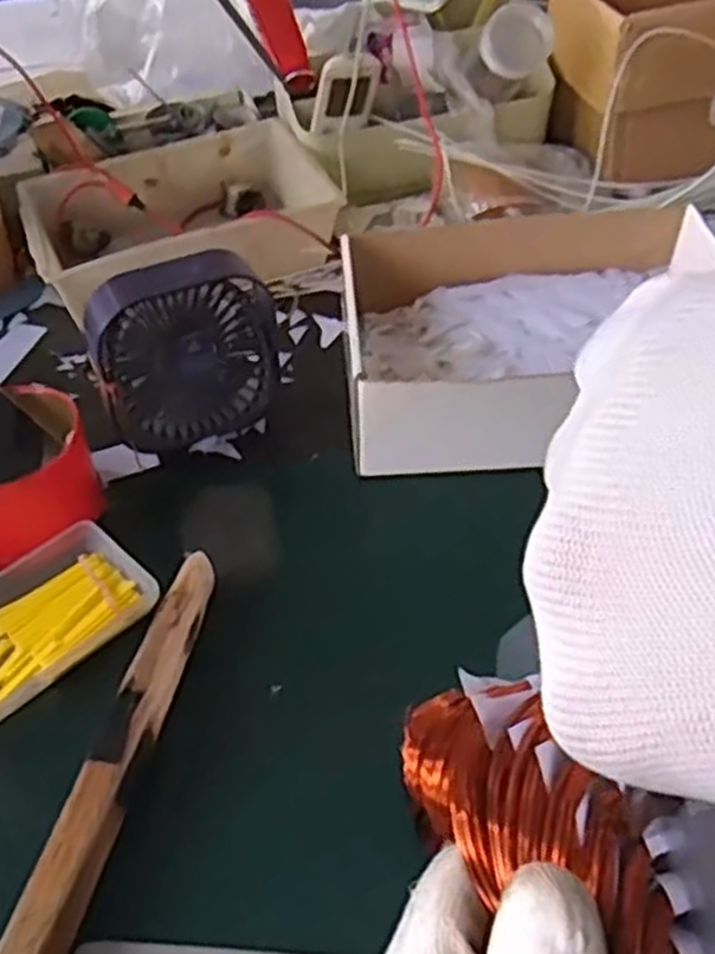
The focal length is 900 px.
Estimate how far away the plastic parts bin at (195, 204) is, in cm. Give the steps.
Edge pixels: (33, 261), (336, 187)
Real size ≈ 26.5 cm
Size in the image = √((336 − 33)² + (261 − 187)²) = 312 px
Depth = focal length × real size / size in the image = 900 × 26.5 / 312 = 76.4 cm
